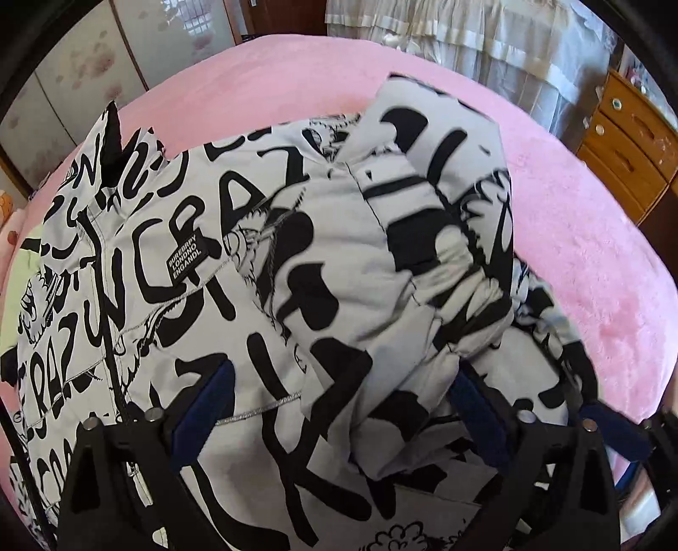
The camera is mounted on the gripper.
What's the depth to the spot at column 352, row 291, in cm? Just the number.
9.1
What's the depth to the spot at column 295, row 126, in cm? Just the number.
23.1
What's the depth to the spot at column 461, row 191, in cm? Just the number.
11.3
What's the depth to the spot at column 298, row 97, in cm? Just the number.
28.4
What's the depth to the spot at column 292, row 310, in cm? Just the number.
10.2
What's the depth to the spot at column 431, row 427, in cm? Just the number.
8.9
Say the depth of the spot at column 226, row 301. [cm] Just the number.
16.1
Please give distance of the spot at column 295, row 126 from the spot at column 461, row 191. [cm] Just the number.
19.8
